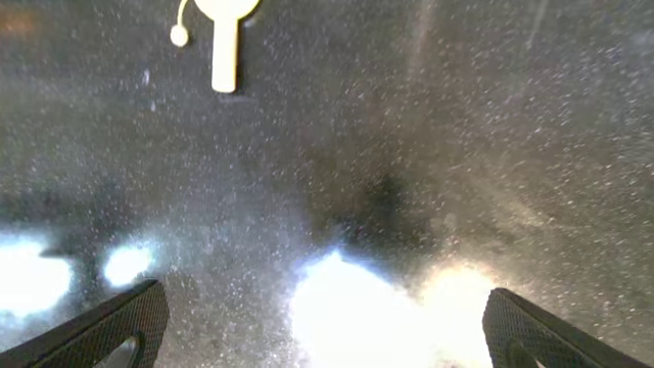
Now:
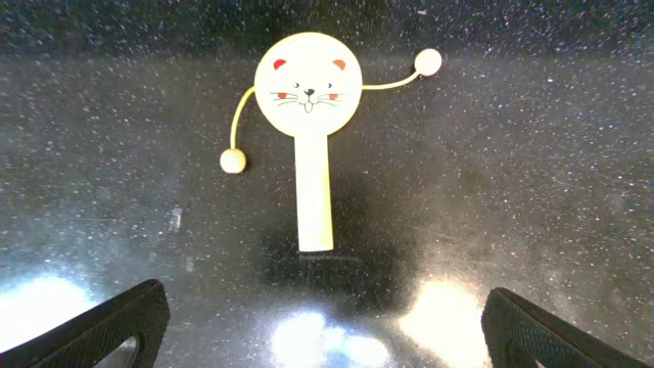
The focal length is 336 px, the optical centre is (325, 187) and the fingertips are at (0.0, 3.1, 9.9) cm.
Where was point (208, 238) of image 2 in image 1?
[165, 90]
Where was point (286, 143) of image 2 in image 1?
[210, 26]
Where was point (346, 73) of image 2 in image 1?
out of view
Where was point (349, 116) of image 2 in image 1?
[255, 4]
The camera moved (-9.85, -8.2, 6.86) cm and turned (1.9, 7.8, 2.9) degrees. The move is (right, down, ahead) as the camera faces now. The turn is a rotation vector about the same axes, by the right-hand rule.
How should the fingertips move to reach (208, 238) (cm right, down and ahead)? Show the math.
Match in image 1: (165, 90)
Lens distortion: small
Corrected for the turn = (165, 90) rotated by (-1.9, -7.8, -2.9) degrees = (101, 105)
Disparity in y = 105 - 238 = -133 px
Pixels from centre = 105 - 187 = -82 px
Depth = (focal length × move down - pixels from centre × move ahead) / disparity = (336 × (-8.2) - (-82) × 6.86) / (-133) = (-2755.2 - (-562.52)) / (-133) = -2192.68 / (-133) = 16.5 cm
Right of the camera = (x - centre x) × depth / focal length = (208 - 325) × 16.5 / 336 = -5.7 cm
Down from the camera = (y - centre y) × depth / focal length = (238 - 187) × 16.5 / 336 = 2.5 cm
From the fingertips = (right, down, depth) - fingertips = (-5.7, 2.5, 16.5) - (0.0, 3.1, 9.9) = (-5.7, -0.6, 6.6) cm
Is that point where the fingertips would close? no
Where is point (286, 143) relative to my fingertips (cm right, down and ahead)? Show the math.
Match in image 1: (210, 26)
Lens distortion: small
Corrected for the turn = (210, 26) rotated by (-1.9, -7.8, -2.9) degrees = (150, 38)
Disparity in x = 150 - 286 = -136 px
Pixels from centre = 150 - 325 = -175 px
Depth = (focal length × move right - pixels from centre × move ahead) / disparity = (336 × (-9.85) - (-175) × 6.86) / (-136) = (-3309.6 - (-1200.5)) / (-136) = -2109.1 / (-136) = 15.5 cm
Right of the camera = (x - centre x) × depth / focal length = (286 - 325) × 15.5 / 336 = -1.8 cm
Down from the camera = (y - centre y) × depth / focal length = (143 - 187) × 15.5 / 336 = -2.0 cm
From the fingertips = (right, down, depth) - fingertips = (-1.8, -2.0, 15.5) - (0.0, 3.1, 9.9) = (-1.8, -5.1, 5.6) cm
Is that point where the fingertips would close? no
